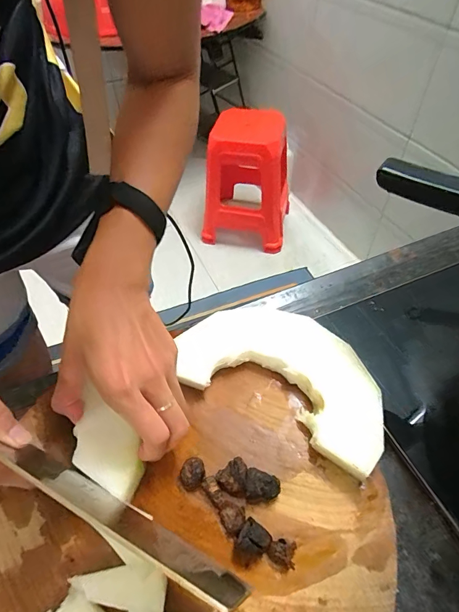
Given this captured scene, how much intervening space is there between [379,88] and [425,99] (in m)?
0.23

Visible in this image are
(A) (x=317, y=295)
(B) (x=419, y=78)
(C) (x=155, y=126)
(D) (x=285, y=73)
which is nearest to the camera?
(C) (x=155, y=126)

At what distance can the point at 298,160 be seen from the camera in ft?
5.53

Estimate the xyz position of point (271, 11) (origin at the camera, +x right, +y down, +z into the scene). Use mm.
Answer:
(166, -1177, 1515)

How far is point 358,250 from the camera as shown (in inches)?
59.71

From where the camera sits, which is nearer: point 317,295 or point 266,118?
point 317,295

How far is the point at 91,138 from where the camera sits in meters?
0.39

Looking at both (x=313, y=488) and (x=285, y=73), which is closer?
(x=313, y=488)

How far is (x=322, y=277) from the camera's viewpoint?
520 millimetres

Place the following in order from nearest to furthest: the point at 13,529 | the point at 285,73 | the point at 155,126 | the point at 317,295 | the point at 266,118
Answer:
the point at 13,529
the point at 155,126
the point at 317,295
the point at 266,118
the point at 285,73

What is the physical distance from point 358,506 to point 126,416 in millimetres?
203

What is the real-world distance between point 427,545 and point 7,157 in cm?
62.3

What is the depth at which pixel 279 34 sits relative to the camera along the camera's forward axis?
151.3cm

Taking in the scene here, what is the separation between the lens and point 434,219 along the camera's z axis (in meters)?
1.04

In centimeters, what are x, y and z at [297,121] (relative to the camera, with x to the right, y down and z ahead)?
(29.2, -79.0, 162.6)

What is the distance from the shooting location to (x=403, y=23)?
1093mm

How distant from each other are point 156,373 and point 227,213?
1363mm

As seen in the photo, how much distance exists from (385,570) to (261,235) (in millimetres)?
1384

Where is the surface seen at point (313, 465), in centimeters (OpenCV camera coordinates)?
(7.4, 14.1, 33.6)

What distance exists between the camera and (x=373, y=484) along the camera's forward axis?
0.32 metres

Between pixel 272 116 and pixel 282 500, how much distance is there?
1.29 metres

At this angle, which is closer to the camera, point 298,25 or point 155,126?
point 155,126

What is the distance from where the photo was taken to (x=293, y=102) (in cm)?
161.6
